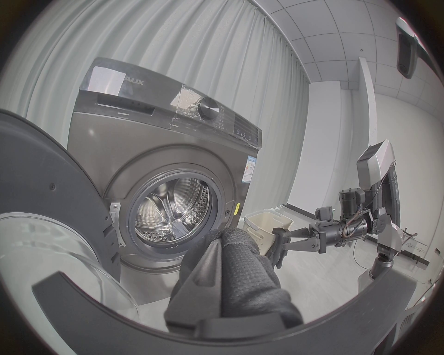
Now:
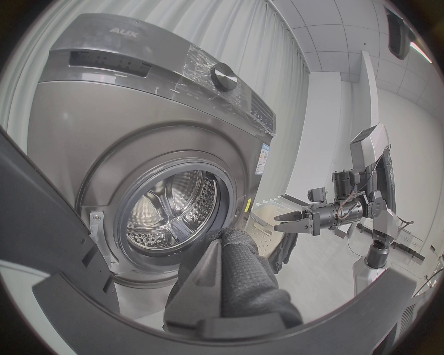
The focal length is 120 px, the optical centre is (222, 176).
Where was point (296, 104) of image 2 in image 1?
[295, 115]
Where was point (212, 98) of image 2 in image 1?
[198, 126]
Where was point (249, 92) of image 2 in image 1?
[232, 115]
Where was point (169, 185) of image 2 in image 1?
[171, 191]
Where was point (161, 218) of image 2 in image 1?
[164, 219]
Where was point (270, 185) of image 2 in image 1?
[270, 194]
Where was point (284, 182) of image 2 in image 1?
[285, 191]
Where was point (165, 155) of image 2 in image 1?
[166, 167]
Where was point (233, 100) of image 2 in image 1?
[216, 125]
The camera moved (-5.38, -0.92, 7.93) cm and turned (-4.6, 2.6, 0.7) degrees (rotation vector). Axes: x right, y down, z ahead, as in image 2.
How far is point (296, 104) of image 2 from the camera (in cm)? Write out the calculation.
Match in image 1: (295, 115)
Lens distortion: too large to triangulate
Depth by eye ≈ 165.0 cm
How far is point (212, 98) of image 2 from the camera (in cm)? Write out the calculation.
Match in image 1: (198, 126)
Lens distortion: too large to triangulate
Depth by eye ≈ 19.4 cm
